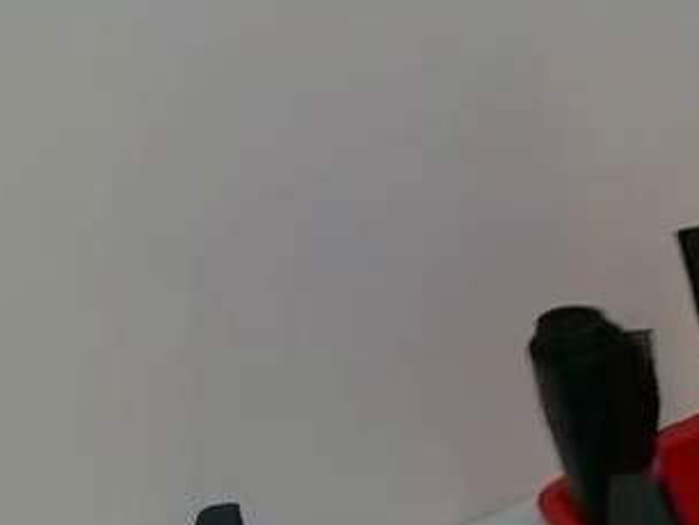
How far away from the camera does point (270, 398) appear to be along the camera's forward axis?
0.482 metres

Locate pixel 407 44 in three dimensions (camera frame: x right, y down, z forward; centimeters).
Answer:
(3.0, -11.0, 44.9)

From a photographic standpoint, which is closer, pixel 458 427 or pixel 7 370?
pixel 7 370

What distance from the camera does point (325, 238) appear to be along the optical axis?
46.6 centimetres

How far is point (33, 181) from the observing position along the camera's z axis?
430 mm

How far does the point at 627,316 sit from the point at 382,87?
196 millimetres

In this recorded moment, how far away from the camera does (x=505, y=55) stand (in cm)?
46.0

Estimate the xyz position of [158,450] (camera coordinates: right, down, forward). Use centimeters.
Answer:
(-9.9, 9.8, 47.7)

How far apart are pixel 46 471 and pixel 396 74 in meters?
0.268

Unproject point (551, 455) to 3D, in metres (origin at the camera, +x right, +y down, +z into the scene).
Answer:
(0.119, 0.113, 0.529)

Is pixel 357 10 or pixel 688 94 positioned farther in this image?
pixel 688 94

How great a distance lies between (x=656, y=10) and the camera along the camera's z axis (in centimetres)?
46.9

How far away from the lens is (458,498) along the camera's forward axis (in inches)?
20.60

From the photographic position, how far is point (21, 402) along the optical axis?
1.495ft

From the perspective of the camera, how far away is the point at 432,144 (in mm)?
465

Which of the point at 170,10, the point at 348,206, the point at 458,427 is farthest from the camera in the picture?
the point at 458,427

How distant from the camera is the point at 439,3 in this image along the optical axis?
0.446 m

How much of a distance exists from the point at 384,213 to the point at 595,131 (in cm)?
12.4

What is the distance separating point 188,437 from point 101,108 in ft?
0.573

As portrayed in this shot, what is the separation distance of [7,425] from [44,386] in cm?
2.7

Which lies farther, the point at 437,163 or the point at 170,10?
the point at 437,163

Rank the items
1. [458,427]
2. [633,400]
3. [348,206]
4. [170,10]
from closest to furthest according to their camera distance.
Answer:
[633,400] → [170,10] → [348,206] → [458,427]

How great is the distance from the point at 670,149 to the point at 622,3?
0.086 m
